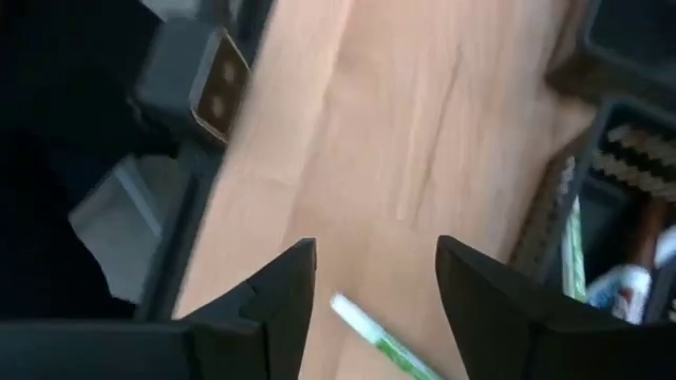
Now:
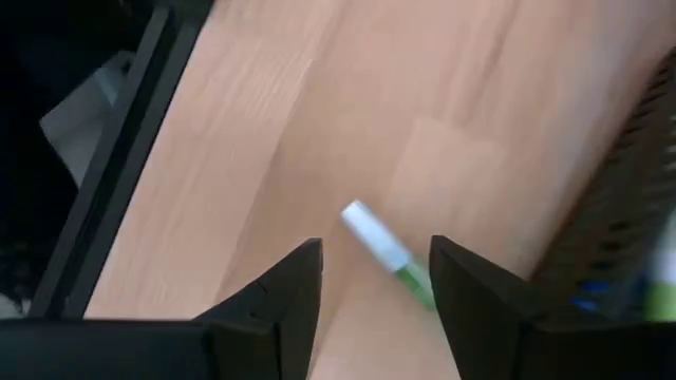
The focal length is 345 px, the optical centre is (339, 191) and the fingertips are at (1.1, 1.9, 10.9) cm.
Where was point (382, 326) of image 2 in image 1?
out of view
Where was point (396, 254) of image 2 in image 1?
[373, 331]
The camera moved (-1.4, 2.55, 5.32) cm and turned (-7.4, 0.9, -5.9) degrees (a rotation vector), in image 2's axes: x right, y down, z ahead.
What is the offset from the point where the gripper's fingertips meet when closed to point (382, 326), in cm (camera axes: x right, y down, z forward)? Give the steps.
Same point in image 1: out of view, so can't triangulate
Depth by eye ≈ 13.9 cm
Right of the camera = (x − centre x) × depth / focal length = (382 − 339) × 13.9 / 345 = 1.7 cm
Down from the camera = (y − centre y) × depth / focal length = (326 − 191) × 13.9 / 345 = 5.4 cm
Offset = (right, down, depth) − fingertips = (1.7, 5.4, 13.9) − (1.1, 1.9, 10.9) = (0.6, 3.5, 3.0) cm
If I closed now, would that point be between the fingertips? no
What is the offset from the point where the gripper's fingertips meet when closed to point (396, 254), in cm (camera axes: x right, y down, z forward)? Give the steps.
Same point in image 1: (373, 331)
Lens distortion: small
Without the rotation = (373, 331) rotated by (7.4, -0.9, 5.9) degrees = (355, 284)
Disparity in x = 355 − 396 = -41 px
Pixels from centre = 355 − 339 = 16 px
Depth = (focal length × move right − pixels from centre × move ahead) / disparity = (345 × (-1.4) − 16 × 5.32) / (-41) = (-483 − 85.12) / (-41) = -568.12 / (-41) = 13.9 cm
Right of the camera = (x − centre x) × depth / focal length = (396 − 339) × 13.9 / 345 = 2.3 cm
Down from the camera = (y − centre y) × depth / focal length = (254 − 191) × 13.9 / 345 = 2.5 cm
Offset = (right, down, depth) − fingertips = (2.3, 2.5, 13.9) − (1.1, 1.9, 10.9) = (1.2, 0.6, 3.0) cm
If I closed now, would that point be between the fingertips? no
